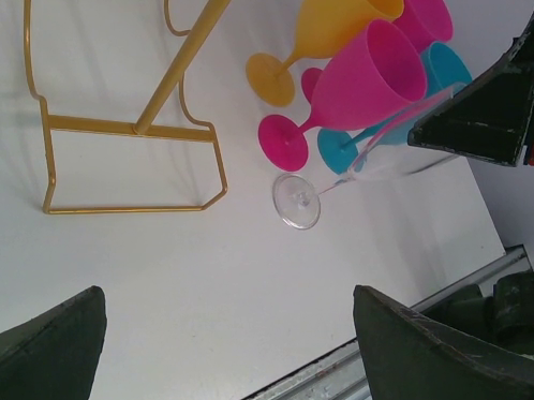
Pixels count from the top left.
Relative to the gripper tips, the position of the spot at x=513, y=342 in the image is lower.
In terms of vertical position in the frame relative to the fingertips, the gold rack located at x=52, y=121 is further up.
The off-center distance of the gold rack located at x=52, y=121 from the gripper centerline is 135 millimetres left.
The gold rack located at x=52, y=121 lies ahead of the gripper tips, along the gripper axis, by 191 millimetres.
